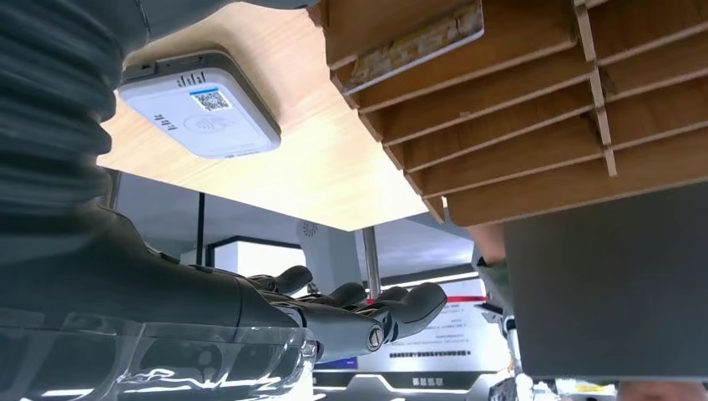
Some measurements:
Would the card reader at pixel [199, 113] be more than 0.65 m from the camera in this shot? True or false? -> false
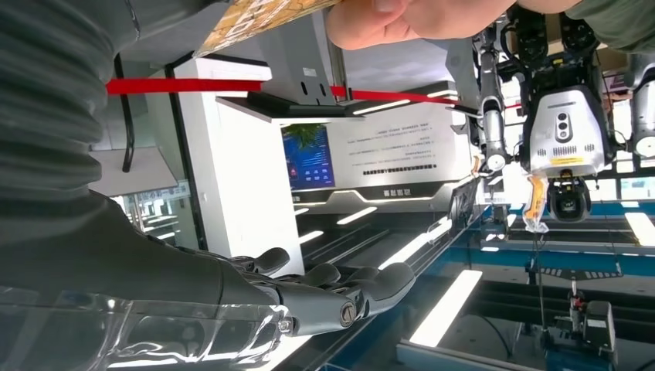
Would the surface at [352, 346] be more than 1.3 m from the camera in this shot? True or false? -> true
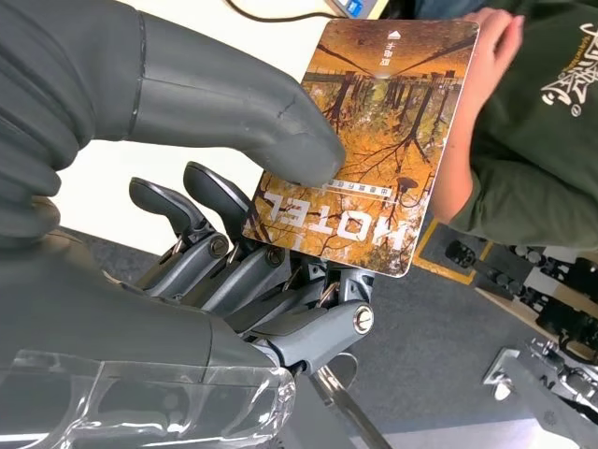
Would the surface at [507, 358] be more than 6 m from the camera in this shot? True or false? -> false
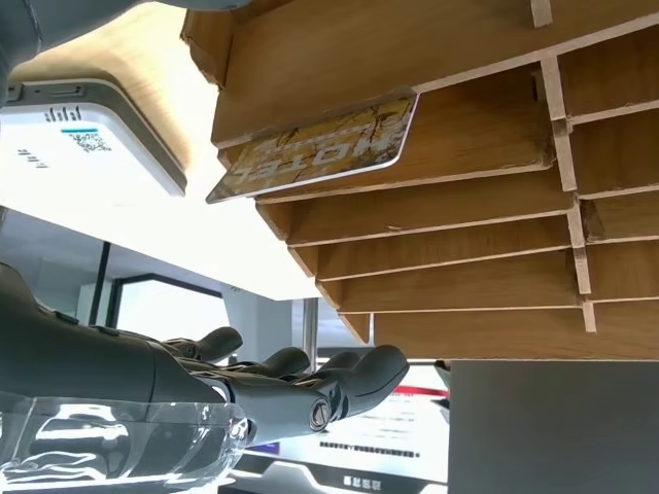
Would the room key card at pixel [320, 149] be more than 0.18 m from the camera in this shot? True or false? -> false
